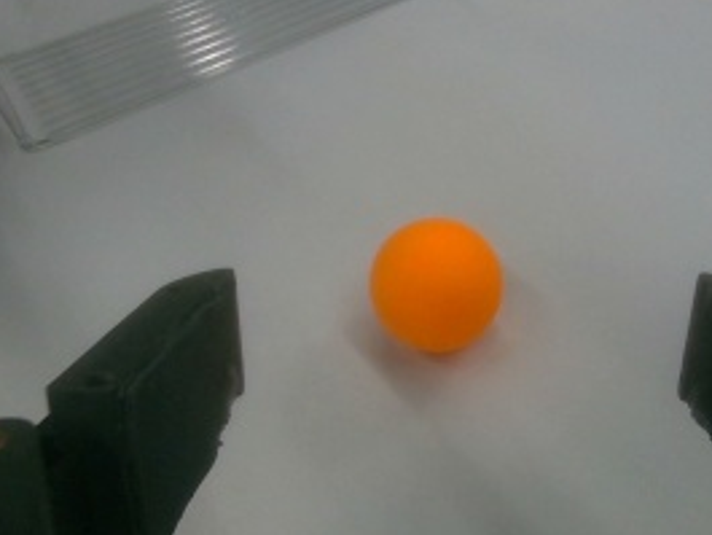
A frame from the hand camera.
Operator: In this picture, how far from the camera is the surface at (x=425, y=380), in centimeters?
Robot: approximately 18.3 cm
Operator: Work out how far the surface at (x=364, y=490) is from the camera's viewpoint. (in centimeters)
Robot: approximately 16.4 cm
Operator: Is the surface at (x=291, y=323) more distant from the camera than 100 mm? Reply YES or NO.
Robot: YES
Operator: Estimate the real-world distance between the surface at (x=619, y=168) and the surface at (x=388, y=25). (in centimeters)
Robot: approximately 15.6 cm
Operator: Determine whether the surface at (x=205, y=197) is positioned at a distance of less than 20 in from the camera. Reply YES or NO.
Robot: YES
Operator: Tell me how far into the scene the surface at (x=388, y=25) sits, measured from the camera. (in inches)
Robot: approximately 12.6 in
